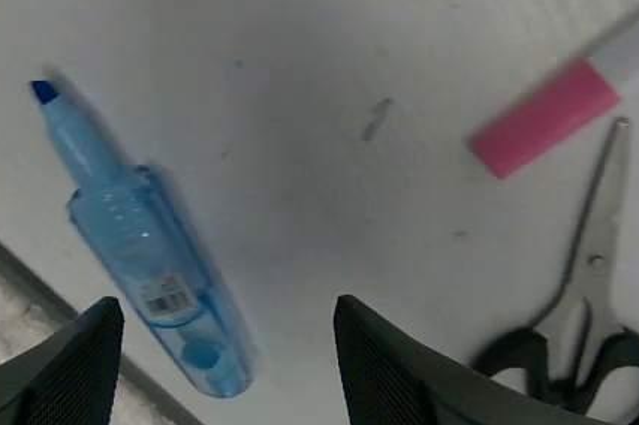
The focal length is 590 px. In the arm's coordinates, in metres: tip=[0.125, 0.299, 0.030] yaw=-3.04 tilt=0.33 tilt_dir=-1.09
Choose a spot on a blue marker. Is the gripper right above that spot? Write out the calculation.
Blue marker: at (139, 246)
Going straight down, the gripper lands at: (239, 239)
Error right in the picture ≈ -0.026 m
Error up in the picture ≈ 0.004 m
Picture right, in the arm's axes = (cos(yaw), sin(yaw)) = (cos(-3.04), sin(-3.04)) = (-0.995, -0.101)
Picture up, in the arm's axes = (-sin(yaw), cos(yaw)) = (0.101, -0.995)
Move = error right × picture right + error up × picture up = -0.026 × (-0.995, -0.101) + 0.004 × (0.101, -0.995) = (0.026, -0.001) m
Target = tip + move = (0.125, 0.299) + (0.026, -0.001) = (0.151, 0.298) m
Length of the move = √(0.026² + (-0.001)²) = 0.026 m
Lined up (within 0.02 m)? 0.026 ≥ 0.02, so no
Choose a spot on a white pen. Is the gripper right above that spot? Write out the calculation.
White pen: at (581, 78)
Going straight down, the gripper lands at: (239, 239)
Error right in the picture ≈ 0.077 m
Error up in the picture ≈ 0.052 m
Picture right, in the arm's axes = (cos(yaw), sin(yaw)) = (cos(-3.04), sin(-3.04)) = (-0.995, -0.101)
Picture up, in the arm's axes = (-sin(yaw), cos(yaw)) = (0.101, -0.995)
Move = error right × picture right + error up × picture up = 0.077 × (-0.995, -0.101) + 0.052 × (0.101, -0.995) = (-0.071, -0.060) m
Target = tip + move = (0.125, 0.299) + (-0.071, -0.060) = (0.054, 0.239) m
Length of the move = √((-0.071)² + (-0.060)²) = 0.093 m
Lined up (within 0.02 m)? 0.093 ≥ 0.02, so no
